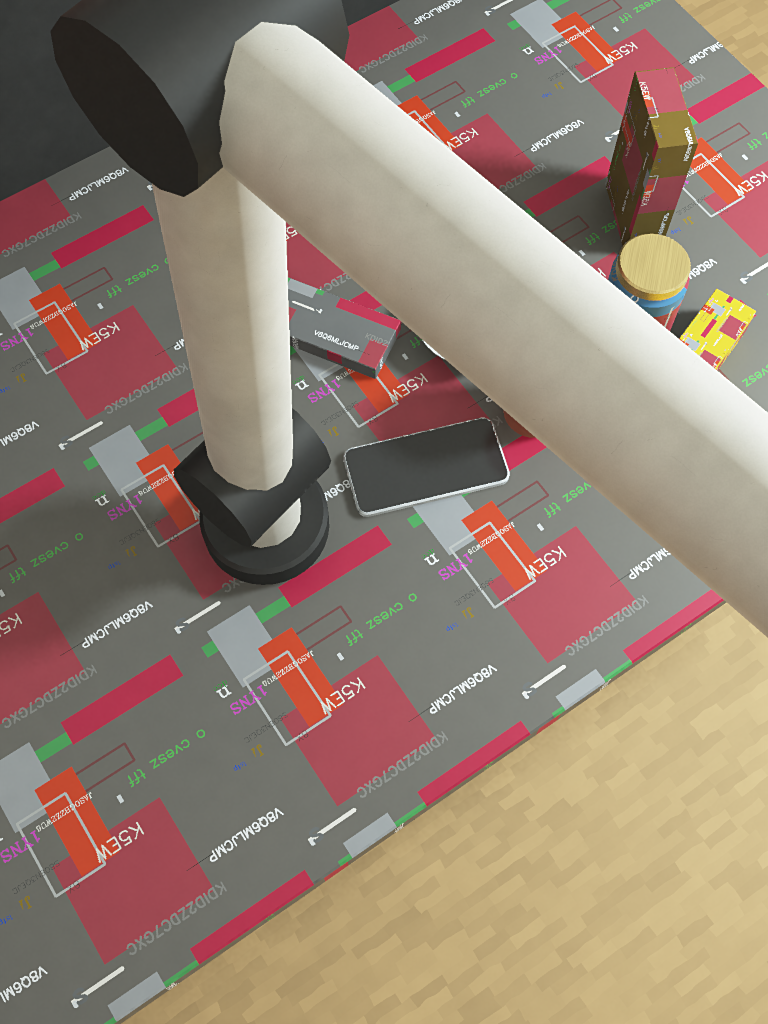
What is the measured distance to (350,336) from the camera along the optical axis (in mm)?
1182

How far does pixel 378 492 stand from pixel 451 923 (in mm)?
716

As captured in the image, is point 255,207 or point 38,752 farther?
point 38,752

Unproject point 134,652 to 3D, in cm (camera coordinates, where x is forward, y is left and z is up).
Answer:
(107.0, 22.8, -12.8)

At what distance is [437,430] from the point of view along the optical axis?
115.2 cm

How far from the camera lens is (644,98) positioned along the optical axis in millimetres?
1117

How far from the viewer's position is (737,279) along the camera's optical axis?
123.2 centimetres

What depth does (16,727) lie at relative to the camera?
41.03 inches

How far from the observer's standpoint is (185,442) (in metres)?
1.156

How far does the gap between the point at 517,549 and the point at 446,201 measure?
655 millimetres

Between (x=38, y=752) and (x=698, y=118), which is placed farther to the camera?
(x=698, y=118)

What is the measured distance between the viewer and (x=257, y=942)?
5.071ft

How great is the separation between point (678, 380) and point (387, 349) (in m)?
0.732

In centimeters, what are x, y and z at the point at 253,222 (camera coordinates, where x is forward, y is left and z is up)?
(61.7, 6.9, 15.2)

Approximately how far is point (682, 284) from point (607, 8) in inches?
18.96

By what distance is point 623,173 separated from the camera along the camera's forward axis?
3.972 ft

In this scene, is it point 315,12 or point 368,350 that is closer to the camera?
point 315,12
